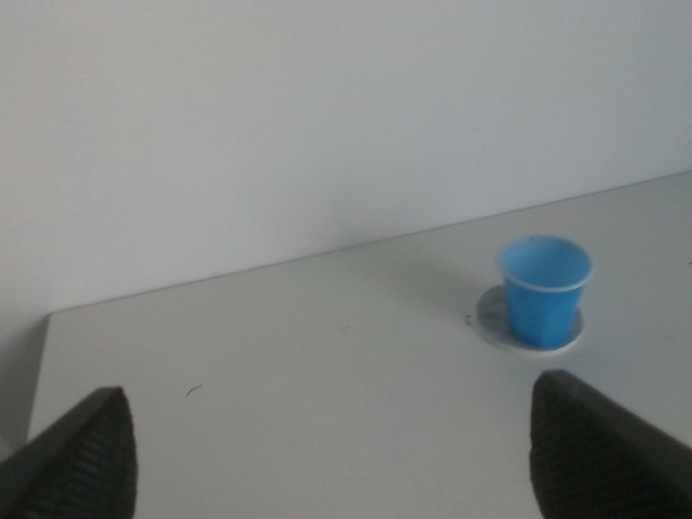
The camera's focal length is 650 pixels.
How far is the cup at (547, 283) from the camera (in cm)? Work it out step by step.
Real size: about 9.5 cm
Edge pixels: (540, 236), (558, 347)
Size in pixels = sqrt((558 - 540)^2 + (347 - 236)^2) = 112 px
Distance = focal length * real size / size in pixels = 650 * 9.5 / 112 = 55.1 cm
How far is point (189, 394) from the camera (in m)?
0.575
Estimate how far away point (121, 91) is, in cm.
55.5
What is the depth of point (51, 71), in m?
0.535
